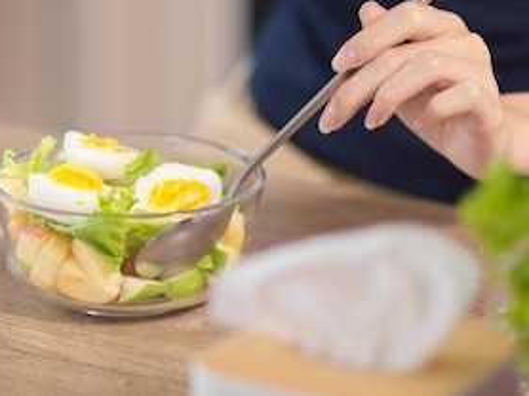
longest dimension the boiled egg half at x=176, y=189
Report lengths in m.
0.05
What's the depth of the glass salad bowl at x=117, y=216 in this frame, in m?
1.39
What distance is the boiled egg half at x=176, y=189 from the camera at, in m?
1.44
